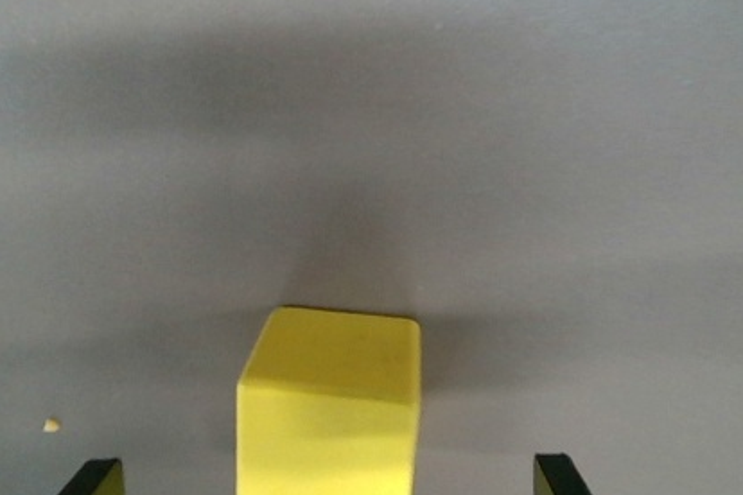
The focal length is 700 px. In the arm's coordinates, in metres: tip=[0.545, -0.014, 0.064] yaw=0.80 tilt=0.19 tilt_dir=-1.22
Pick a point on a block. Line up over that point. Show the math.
Block: pixel (331, 411)
Going straight down, the gripper lands at: (344, 404)
Offset right in the picture ≈ -0.004 m
Offset up in the picture ≈ -0.003 m
Picture right, in the arm's axes = (cos(yaw), sin(yaw)) = (cos(0.80), sin(0.80)) = (0.697, 0.717)
Picture up, in the arm's axes = (-sin(yaw), cos(yaw)) = (-0.717, 0.697)
Move = offset right × picture right + offset up × picture up = -0.004 × (0.697, 0.717) + (-0.003) × (-0.717, 0.697) = (-0.001, -0.005) m
New position = tip + move = (0.545, -0.014) + (-0.001, -0.005) = (0.544, -0.019) m
Distance to move = √((-0.001)² + (-0.005)²) = 0.005 m
Already lined up (within 0.02 m)? 0.005 < 0.02, so yes
